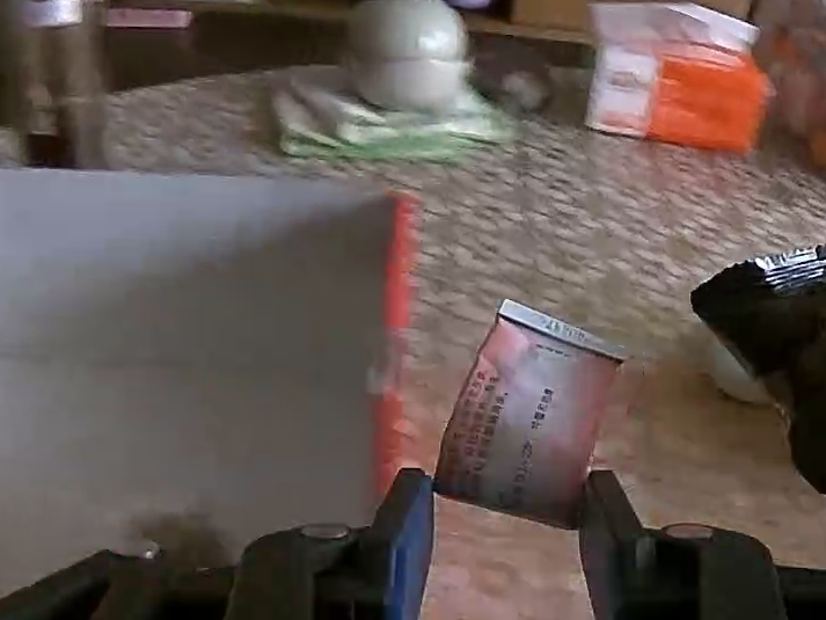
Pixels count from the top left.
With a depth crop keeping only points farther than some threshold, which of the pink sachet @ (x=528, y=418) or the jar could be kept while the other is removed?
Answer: The jar
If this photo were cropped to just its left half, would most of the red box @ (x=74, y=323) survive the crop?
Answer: Yes
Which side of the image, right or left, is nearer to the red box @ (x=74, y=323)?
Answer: Left
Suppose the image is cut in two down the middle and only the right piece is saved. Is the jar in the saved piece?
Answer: No
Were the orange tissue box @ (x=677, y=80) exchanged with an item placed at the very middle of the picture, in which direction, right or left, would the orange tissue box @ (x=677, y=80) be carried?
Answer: Left
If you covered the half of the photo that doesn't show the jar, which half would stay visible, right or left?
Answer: Left
